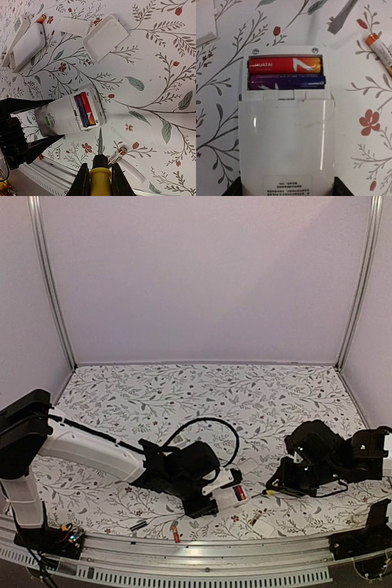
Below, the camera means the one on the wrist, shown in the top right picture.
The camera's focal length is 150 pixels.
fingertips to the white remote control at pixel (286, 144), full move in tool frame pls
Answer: left 0.1 centimetres, up 3.4 centimetres, forward 0.1 centimetres
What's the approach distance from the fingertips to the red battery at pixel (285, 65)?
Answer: 2.7 centimetres
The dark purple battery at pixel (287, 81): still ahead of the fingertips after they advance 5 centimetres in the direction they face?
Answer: no
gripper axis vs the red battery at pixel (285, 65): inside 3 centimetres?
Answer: no
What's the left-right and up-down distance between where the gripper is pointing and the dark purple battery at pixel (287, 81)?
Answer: left 0.0 centimetres, up 6.2 centimetres
